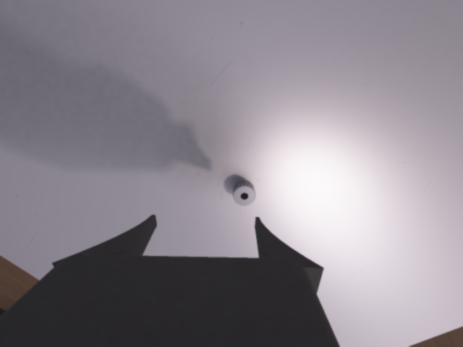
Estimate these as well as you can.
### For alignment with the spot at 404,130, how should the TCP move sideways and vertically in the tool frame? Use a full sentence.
In the wrist camera view, aligning the jaws with the spot at 404,130 takes a move of 17cm right and 5cm up.

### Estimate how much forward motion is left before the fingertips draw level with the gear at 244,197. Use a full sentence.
The remaining forward travel before the fingers are even with the gear at 244,197 is 5cm.

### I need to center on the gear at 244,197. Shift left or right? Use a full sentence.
Aligning the TCP with the gear at 244,197 requires a shift to the right.

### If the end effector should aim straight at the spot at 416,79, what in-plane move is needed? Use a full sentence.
Lining up the fingers on the spot at 416,79 means moving them 17cm right and 10cm up.

